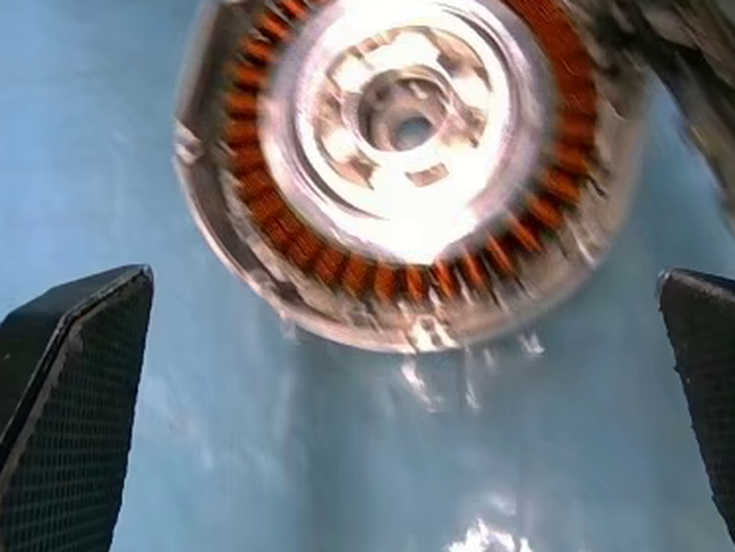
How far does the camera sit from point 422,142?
0.160m

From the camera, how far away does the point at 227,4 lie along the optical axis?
15.8 centimetres

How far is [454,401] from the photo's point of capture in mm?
178

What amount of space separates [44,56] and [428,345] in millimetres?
126

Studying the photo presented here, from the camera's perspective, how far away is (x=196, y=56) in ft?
0.517

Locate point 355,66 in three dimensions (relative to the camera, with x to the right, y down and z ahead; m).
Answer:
(-0.003, -0.043, 0.158)

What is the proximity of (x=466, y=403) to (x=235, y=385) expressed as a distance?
0.176ft

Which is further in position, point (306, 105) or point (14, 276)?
point (14, 276)

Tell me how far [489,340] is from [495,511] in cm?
3.7

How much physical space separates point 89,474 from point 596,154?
111 mm

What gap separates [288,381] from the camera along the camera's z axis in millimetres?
183

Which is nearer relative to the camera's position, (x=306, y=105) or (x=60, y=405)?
(x=60, y=405)

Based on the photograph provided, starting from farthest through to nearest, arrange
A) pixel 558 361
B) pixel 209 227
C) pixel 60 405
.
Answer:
pixel 558 361, pixel 209 227, pixel 60 405

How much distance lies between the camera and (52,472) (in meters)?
0.068

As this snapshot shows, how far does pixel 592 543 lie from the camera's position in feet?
0.571

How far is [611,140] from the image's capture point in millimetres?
151

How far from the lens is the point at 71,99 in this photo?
19.1cm

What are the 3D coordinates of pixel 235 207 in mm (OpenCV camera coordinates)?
(-27, -14, 158)

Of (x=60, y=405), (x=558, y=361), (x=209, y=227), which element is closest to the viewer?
(x=60, y=405)

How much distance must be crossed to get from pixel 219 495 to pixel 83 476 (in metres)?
0.114

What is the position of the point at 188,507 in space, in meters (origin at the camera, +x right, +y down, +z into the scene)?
(-0.043, 0.055, 0.186)

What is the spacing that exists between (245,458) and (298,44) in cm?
9.5

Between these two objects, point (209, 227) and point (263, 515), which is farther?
point (263, 515)
